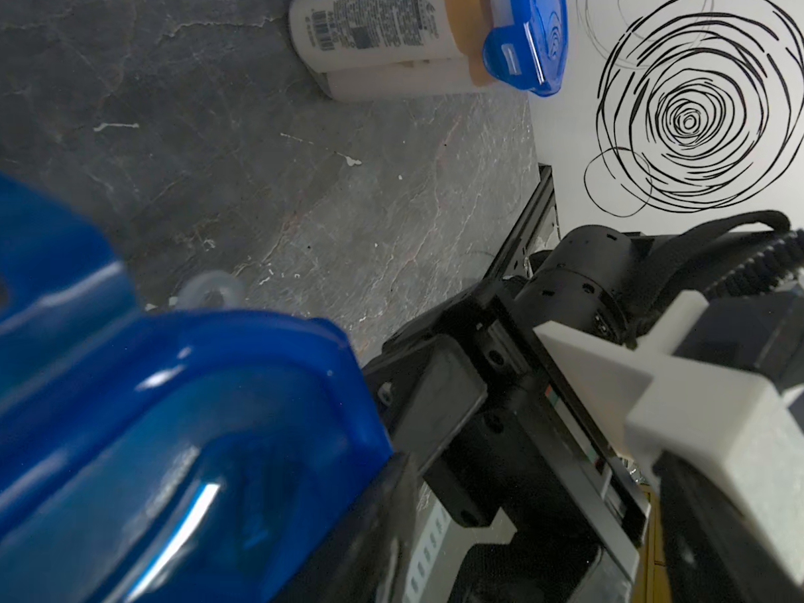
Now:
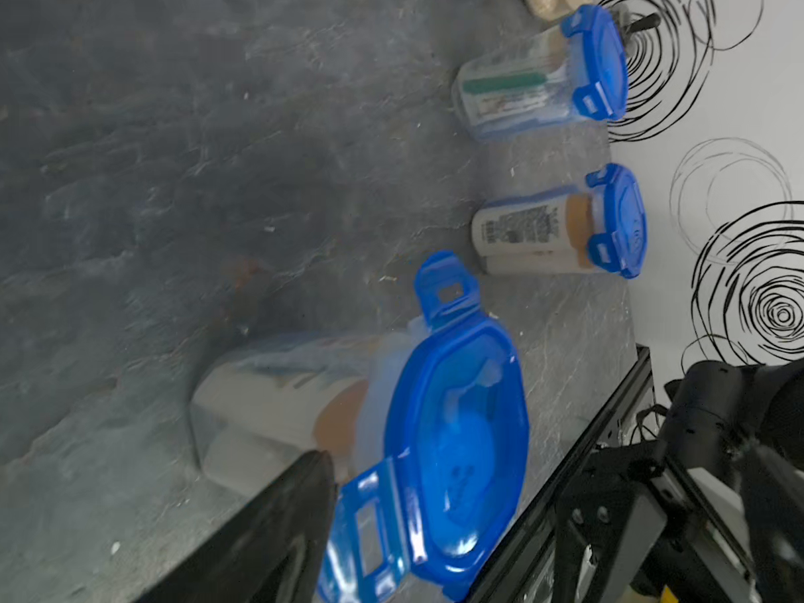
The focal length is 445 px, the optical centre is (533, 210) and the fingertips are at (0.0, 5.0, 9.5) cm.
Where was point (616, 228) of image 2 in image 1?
[529, 16]
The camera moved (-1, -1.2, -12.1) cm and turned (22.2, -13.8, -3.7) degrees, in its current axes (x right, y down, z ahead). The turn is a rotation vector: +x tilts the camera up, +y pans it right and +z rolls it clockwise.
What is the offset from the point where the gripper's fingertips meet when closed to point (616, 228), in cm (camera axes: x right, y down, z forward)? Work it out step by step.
Same point in image 1: (529, 16)
Lens distortion: small, but non-square pixels can throw off triangulation
Depth ≈ 33.8 cm
Right of the camera = (x - centre x) * depth / focal length = (616 - 533) * 33.8 / 445 = 6.3 cm
Down from the camera = (y - centre y) * depth / focal length = (228 - 210) * 33.8 / 445 = 1.4 cm
Offset = (right, down, depth) - fingertips = (6.3, 1.4, 33.8) - (0.0, 5.0, 9.5) = (6.3, -3.6, 24.3) cm
Would the fingertips close on that exact spot? no
